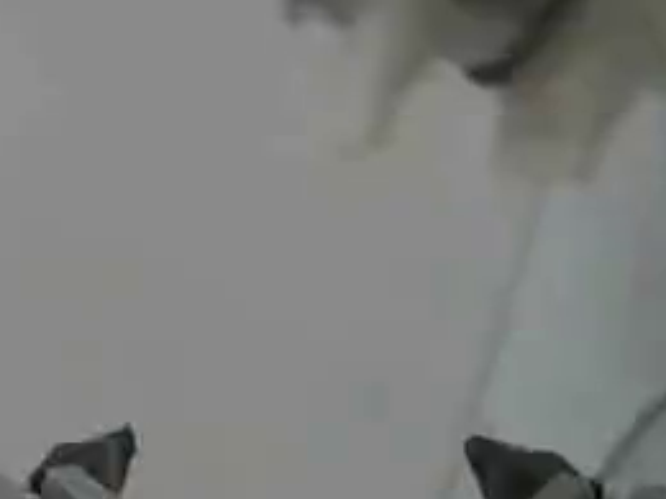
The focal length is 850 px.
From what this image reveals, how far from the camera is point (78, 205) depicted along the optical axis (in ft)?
2.097

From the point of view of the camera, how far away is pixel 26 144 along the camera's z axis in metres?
0.628

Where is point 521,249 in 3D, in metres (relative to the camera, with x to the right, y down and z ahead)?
(0.143, 0.000, 0.664)

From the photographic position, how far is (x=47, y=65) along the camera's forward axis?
0.619 metres

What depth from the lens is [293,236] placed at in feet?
2.153

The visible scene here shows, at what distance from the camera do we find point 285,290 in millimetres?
663

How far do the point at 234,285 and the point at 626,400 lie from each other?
311mm

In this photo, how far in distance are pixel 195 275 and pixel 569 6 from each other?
478 millimetres

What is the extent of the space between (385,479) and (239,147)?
11.61 inches

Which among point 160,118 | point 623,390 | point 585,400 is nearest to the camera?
point 623,390

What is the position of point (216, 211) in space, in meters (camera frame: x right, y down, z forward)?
(-0.091, -0.030, 0.648)

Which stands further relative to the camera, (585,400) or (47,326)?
(47,326)

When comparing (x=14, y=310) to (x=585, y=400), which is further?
(x=14, y=310)

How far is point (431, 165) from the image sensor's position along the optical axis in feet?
2.148

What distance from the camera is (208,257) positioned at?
2.146 feet

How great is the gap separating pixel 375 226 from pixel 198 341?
0.545 ft

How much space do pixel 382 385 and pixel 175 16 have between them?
329mm

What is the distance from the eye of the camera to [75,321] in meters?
0.655

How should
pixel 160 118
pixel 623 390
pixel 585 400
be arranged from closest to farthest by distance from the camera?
pixel 623 390, pixel 585 400, pixel 160 118

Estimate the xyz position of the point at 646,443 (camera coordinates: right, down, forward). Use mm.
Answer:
(151, 94, 424)

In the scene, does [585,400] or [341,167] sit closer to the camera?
[585,400]

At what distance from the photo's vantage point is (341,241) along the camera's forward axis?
0.660 metres

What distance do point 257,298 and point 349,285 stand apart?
73 mm
